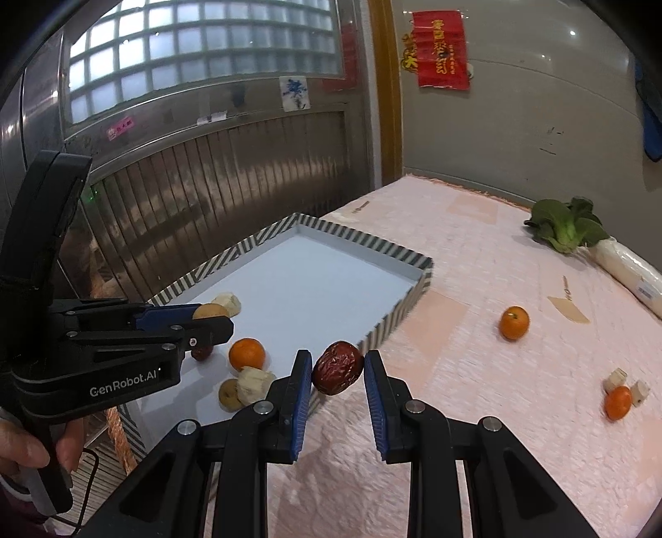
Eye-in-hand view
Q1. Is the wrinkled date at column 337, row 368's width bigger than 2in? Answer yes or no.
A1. No

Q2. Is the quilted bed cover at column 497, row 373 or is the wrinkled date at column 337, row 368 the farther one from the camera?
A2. Farther: the quilted bed cover

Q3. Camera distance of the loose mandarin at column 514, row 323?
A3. Looks like 19.7cm.

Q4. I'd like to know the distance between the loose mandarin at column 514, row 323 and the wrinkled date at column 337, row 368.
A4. I get 18.9cm.

